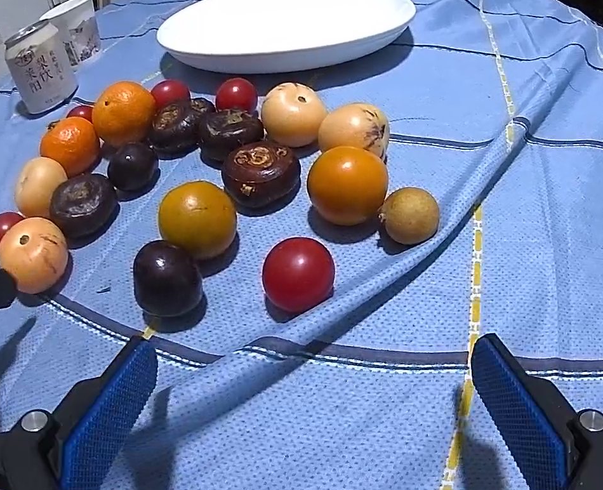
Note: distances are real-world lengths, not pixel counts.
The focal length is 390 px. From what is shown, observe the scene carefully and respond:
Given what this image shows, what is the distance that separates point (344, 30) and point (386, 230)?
273 millimetres

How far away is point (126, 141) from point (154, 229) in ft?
0.266

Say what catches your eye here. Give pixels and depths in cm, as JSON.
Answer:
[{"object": "light blue checked tablecloth", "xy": [567, 209], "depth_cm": 18.1}]

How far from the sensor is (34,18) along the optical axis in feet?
3.487

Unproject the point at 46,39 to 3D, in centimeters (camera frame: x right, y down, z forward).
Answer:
(-25.1, -19.5, 28.1)

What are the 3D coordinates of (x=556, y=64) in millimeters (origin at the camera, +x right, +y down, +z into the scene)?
(222, -156, 261)

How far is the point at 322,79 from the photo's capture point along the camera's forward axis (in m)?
0.292

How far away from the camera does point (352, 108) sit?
19.7 centimetres

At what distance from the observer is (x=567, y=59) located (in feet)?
0.866

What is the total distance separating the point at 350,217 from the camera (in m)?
0.177

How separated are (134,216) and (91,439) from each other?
0.164 meters

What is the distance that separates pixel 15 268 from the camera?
16.2 centimetres

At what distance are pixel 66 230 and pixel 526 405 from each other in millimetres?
223

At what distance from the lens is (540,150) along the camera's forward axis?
0.215m

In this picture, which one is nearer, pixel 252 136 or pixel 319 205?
pixel 319 205

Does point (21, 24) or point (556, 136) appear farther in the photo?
point (21, 24)

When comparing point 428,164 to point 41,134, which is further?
point 41,134

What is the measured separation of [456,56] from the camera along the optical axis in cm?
31.3
